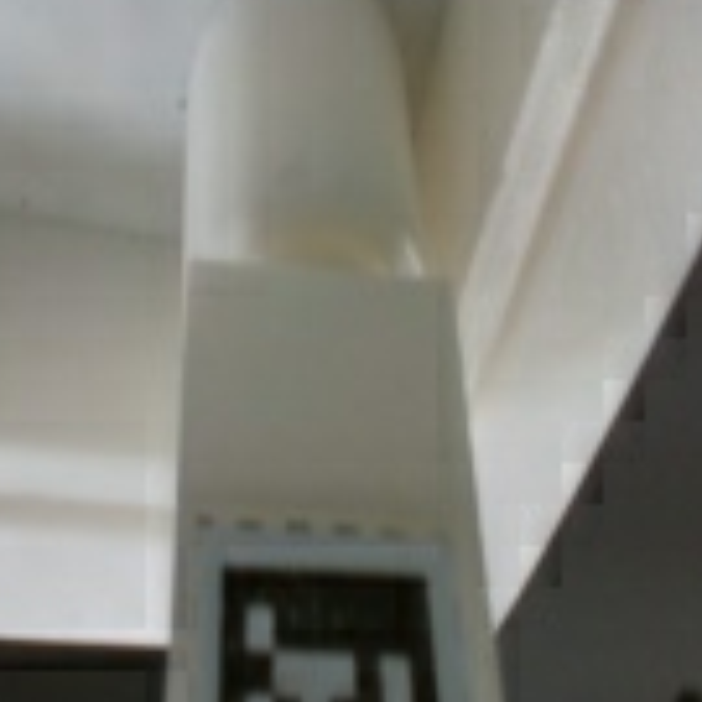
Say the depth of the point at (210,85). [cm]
Approx. 10.1 cm.
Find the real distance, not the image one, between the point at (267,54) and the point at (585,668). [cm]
Approx. 16.5 cm.
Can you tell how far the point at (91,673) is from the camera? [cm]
Approx. 20.3 cm.
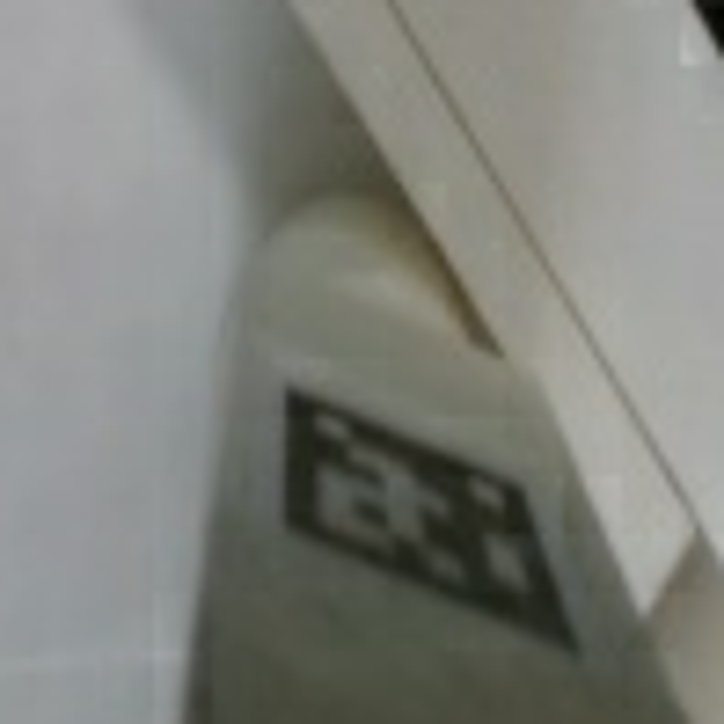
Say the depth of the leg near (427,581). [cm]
Approx. 7.9 cm.
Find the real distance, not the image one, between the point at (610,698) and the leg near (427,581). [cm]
Approx. 1.3 cm.
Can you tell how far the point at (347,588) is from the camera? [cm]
Approx. 7.5 cm.
